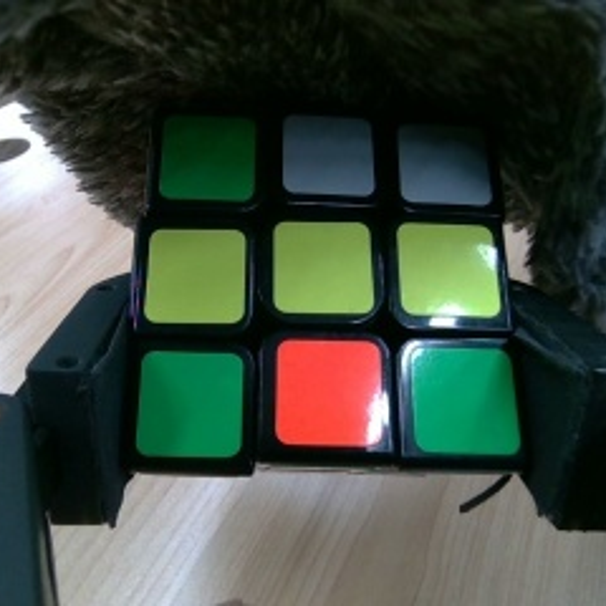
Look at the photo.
What does the puzzle cube measure across?
=> 5.8 centimeters, roughly.
What depth does the camera see the puzzle cube at?
=> Its depth is about 8.5 centimeters.
